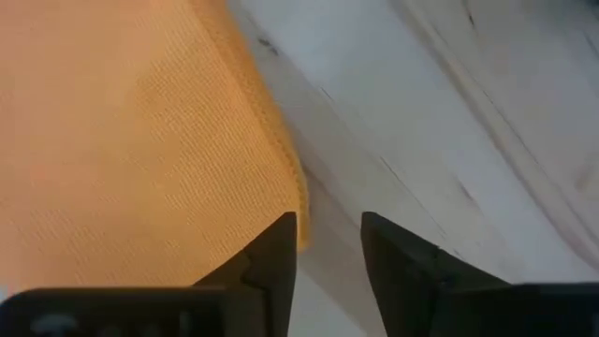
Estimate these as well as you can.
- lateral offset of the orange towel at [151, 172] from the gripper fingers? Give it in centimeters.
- 8 cm left
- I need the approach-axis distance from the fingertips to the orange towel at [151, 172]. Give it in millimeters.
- 33 mm
